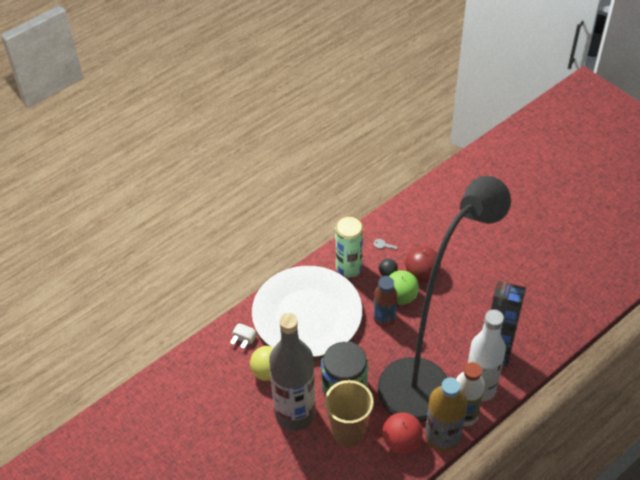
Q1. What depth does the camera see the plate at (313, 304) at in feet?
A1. 6.7

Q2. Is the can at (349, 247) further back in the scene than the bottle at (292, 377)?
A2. yes

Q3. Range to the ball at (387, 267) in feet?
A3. 6.8

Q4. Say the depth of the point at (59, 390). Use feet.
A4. 9.2

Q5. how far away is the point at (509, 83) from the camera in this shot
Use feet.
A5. 9.9

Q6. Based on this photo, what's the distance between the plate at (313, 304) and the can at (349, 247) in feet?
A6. 0.5

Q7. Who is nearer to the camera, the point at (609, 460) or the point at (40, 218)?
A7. point at (609, 460)

